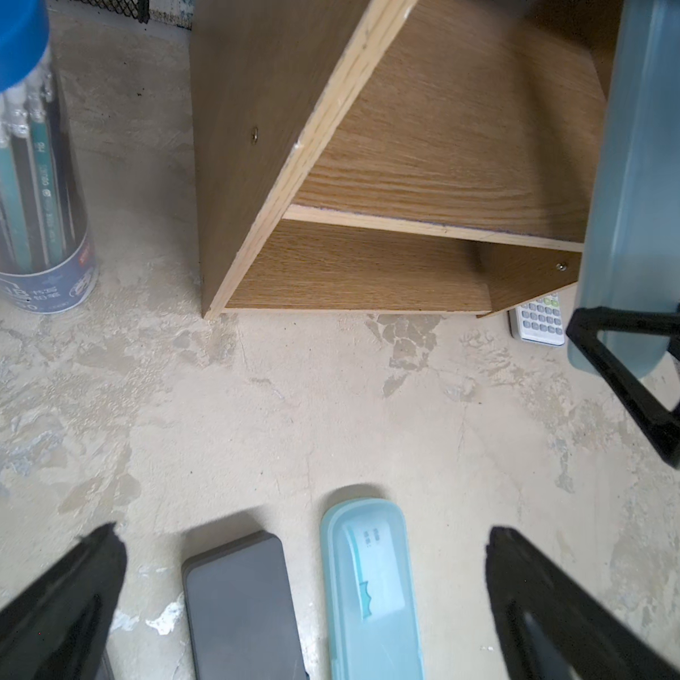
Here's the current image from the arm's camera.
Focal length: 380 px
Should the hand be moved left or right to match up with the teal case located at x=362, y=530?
right
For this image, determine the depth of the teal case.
about 305 mm
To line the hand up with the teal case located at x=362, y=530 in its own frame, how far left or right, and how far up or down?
right: 42 mm and down: 184 mm
